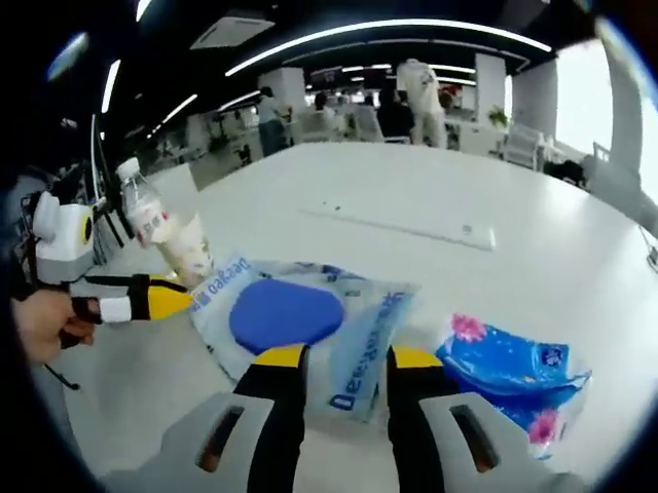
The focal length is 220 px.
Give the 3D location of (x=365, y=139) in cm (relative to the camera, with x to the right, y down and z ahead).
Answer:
(24.5, -120.5, 210.4)

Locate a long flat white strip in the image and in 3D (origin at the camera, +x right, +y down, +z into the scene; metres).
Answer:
[401, 220], at (0.083, -0.044, 0.297)

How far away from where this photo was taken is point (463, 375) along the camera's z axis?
3.94 inches

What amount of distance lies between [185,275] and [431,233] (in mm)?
304

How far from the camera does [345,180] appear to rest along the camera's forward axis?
17.74 inches

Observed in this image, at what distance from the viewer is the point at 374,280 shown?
200 millimetres

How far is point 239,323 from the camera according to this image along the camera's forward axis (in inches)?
6.68

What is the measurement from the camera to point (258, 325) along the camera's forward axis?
0.547ft

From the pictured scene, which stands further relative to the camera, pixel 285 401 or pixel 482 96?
pixel 482 96

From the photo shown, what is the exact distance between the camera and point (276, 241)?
284 mm

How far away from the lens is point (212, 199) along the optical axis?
473 millimetres

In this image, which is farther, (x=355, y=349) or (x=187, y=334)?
(x=187, y=334)

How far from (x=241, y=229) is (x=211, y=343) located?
206 millimetres

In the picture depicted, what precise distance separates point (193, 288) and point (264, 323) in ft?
0.385

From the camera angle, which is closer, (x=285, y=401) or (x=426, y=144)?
(x=285, y=401)

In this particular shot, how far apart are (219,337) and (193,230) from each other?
0.374 ft

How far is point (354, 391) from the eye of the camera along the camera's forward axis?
0.111 metres

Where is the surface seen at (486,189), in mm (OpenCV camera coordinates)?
(308, -133, 378)
